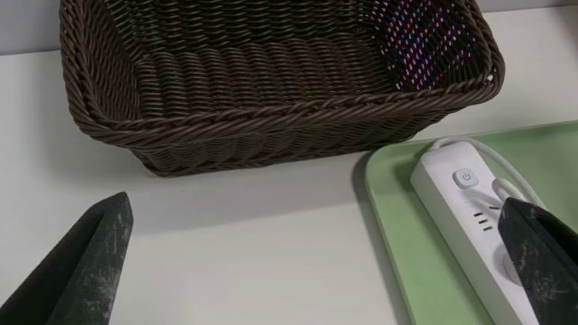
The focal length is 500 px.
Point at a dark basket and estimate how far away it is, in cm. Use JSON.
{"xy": [257, 55], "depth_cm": 46.0}
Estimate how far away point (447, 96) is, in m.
0.329
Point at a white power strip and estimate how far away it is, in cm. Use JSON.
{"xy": [452, 177], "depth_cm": 37.9}
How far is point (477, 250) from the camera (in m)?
0.350
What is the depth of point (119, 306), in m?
0.348
